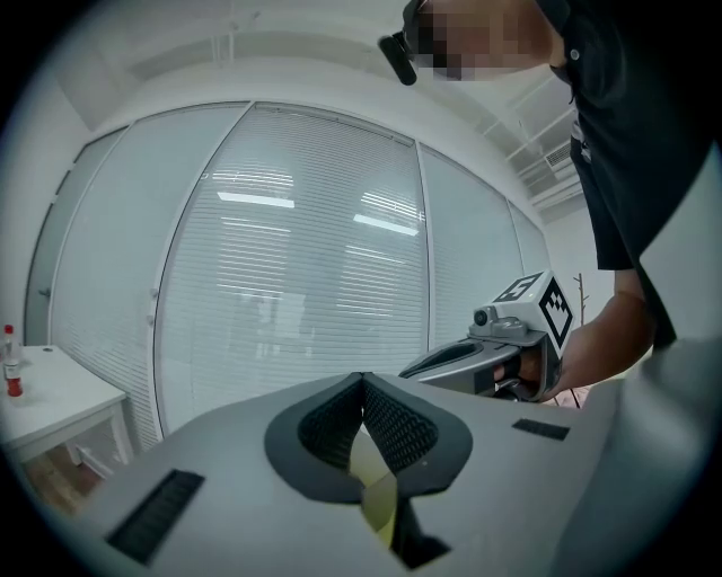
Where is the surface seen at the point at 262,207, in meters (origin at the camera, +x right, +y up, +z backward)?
(-0.393, 0.317, -0.574)

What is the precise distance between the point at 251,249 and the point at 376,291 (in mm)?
498

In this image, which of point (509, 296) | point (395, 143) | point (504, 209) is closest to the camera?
point (509, 296)

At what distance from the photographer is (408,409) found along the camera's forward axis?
64mm

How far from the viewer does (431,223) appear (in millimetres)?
828

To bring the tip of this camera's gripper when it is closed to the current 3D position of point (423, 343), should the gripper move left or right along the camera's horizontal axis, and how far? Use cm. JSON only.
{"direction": "right", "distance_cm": 25.7}

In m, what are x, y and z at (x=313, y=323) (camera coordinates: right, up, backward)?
(-0.174, -0.124, -0.576)

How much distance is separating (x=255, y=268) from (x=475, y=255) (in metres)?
1.134

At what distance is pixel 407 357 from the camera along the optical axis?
67.0 cm

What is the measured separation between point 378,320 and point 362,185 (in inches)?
24.57

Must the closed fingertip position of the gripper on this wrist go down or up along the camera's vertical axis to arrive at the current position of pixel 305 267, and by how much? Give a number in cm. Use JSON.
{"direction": "up", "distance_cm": 13.0}

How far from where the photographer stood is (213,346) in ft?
1.484

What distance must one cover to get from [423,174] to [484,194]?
0.674 m

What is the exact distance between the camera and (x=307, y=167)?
662 millimetres

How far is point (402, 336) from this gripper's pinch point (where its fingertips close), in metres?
0.605

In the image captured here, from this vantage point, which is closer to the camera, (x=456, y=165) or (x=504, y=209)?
(x=456, y=165)

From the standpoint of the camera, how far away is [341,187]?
0.697m

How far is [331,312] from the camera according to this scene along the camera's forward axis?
0.603 meters

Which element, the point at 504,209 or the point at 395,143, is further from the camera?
the point at 504,209

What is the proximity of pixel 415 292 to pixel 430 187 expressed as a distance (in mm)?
660

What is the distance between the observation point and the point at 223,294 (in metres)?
0.490

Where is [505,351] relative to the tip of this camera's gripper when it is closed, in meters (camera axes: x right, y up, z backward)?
(0.127, -0.006, -0.018)

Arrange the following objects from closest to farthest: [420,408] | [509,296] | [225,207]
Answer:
[420,408], [509,296], [225,207]

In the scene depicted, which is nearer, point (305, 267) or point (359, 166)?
point (305, 267)

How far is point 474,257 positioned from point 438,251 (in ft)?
0.994

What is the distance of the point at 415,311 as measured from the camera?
2.350 ft

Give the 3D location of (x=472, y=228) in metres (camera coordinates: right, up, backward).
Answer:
(0.701, 0.390, -0.952)
